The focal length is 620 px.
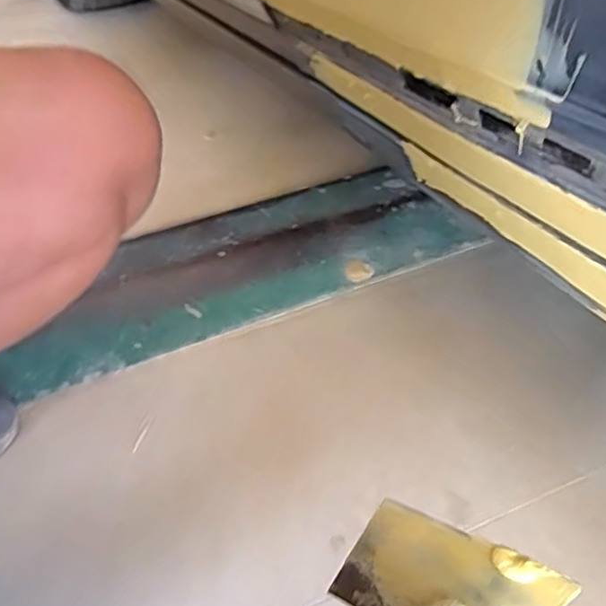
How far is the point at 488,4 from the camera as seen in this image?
35.3 cm

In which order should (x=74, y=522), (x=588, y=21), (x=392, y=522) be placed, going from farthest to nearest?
(x=74, y=522) → (x=392, y=522) → (x=588, y=21)

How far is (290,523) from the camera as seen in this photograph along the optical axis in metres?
0.569

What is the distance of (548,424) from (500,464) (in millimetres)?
75

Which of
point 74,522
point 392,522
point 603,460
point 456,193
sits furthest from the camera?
point 74,522

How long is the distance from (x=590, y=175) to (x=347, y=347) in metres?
0.435

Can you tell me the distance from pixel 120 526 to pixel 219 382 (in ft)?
0.629

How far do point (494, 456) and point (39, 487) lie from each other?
1.556 feet

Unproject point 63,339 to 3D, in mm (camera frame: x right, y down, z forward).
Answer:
(-275, 47, 750)

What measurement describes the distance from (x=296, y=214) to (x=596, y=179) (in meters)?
0.578

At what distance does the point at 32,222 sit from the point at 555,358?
1.804 ft

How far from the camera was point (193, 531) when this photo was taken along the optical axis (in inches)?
23.44

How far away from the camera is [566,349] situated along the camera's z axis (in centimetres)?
70.7

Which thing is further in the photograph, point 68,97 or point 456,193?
point 456,193

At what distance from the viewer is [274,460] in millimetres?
642

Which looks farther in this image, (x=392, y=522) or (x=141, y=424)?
(x=141, y=424)

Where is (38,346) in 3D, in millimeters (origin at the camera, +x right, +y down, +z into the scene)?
(-300, 53, 741)

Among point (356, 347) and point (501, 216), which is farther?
point (356, 347)

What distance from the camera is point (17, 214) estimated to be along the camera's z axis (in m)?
0.435

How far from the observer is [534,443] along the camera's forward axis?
0.598 m

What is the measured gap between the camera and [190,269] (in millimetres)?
813

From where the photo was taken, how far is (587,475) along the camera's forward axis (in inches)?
21.88

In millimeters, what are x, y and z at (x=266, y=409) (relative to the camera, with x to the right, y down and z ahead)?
(-40, 121, 692)
